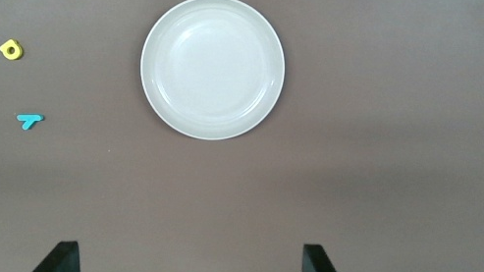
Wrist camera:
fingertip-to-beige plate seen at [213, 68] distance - 15.7 inches
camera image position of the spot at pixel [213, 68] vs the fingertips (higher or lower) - higher
